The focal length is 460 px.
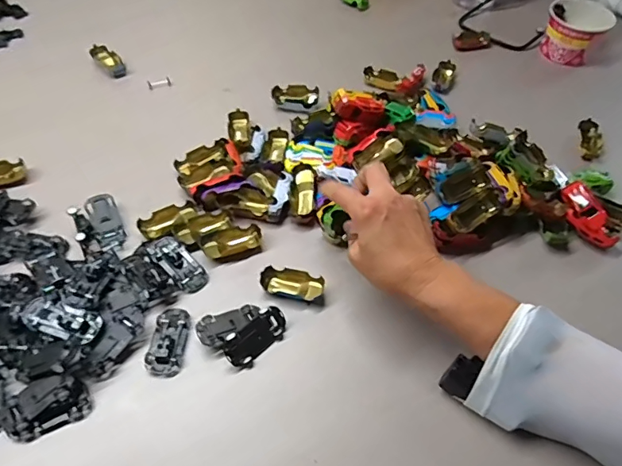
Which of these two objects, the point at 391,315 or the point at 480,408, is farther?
the point at 391,315

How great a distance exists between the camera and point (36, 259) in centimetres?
46.5

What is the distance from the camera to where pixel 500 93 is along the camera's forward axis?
0.705 meters

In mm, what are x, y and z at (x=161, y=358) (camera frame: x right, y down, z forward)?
(-134, 115, 418)

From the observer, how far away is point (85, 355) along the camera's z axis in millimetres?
422

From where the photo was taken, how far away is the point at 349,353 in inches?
17.12

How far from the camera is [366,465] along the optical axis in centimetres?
38.4

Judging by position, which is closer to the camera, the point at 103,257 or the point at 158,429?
the point at 158,429

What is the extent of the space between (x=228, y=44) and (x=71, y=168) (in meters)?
0.290

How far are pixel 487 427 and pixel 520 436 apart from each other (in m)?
0.027

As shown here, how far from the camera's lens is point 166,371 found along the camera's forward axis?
41.8 cm

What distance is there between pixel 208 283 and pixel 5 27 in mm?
606

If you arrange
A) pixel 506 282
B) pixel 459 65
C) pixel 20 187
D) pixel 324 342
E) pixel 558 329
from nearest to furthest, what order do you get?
pixel 558 329 → pixel 324 342 → pixel 506 282 → pixel 20 187 → pixel 459 65

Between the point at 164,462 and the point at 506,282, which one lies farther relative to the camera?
the point at 506,282

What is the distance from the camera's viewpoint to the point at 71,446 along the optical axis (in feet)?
1.268

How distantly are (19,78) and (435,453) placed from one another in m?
0.730

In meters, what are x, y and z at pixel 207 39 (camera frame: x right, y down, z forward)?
(-0.152, -0.287, 0.723)

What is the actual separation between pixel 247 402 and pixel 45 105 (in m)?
0.517

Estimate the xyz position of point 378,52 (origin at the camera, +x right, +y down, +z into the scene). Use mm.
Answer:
(110, -284, 750)

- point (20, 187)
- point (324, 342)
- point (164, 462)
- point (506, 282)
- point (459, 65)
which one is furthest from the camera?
point (459, 65)

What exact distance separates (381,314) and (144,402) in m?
0.234

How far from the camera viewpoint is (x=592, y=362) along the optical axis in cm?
33.4

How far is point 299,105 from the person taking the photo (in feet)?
2.121
